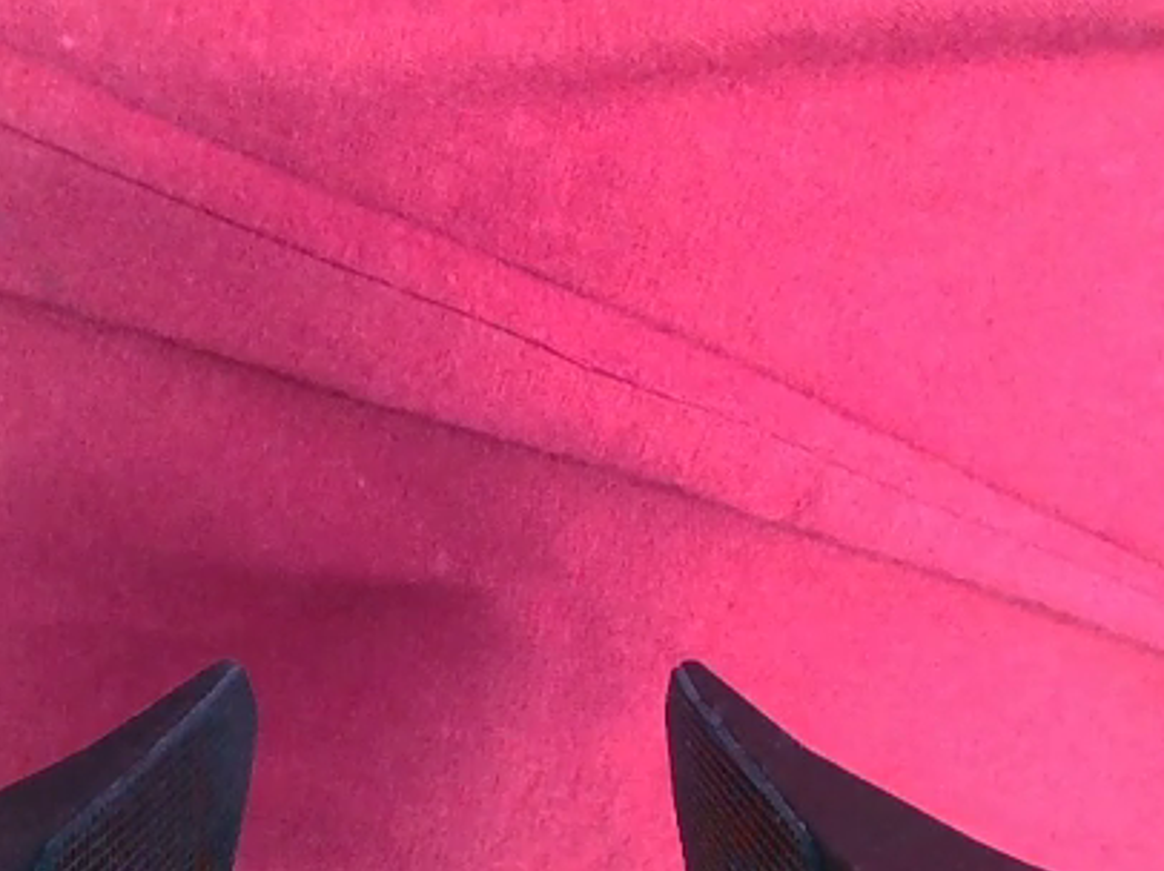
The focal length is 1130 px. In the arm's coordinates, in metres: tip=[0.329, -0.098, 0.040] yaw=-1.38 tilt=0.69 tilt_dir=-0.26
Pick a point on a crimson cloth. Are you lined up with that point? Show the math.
Crimson cloth: at (471, 287)
Spot straight below the gripper: (405, 630)
Offset right in the picture: about 0.010 m
Offset up in the picture: about 0.051 m
Picture right, in the arm's axes = (cos(yaw), sin(yaw)) = (cos(-1.38), sin(-1.38)) = (0.190, -0.982)
Picture up, in the arm's axes = (-sin(yaw), cos(yaw)) = (0.982, 0.190)
Move = offset right * picture right + offset up * picture up = 0.010 * (0.190, -0.982) + 0.051 * (0.982, 0.190) = (0.052, 0.000) m
Target = tip + move = (0.329, -0.098) + (0.052, 0.000) = (0.381, -0.098) m
Length of the move = sqrt(0.052^2 + 0.000^2) = 0.052 m
Lined up (within 0.02 m)? 0.052 >= 0.02, so no
